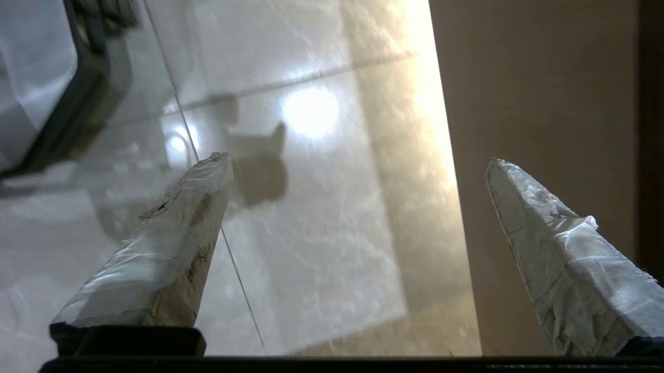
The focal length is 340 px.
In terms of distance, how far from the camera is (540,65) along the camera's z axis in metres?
0.31

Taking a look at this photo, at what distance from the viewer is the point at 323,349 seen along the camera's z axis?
813 millimetres

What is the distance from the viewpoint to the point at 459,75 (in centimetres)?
43.0

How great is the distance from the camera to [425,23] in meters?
0.65

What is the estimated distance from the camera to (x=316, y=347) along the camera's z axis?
31.74 inches

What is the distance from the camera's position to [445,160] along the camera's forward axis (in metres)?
0.75
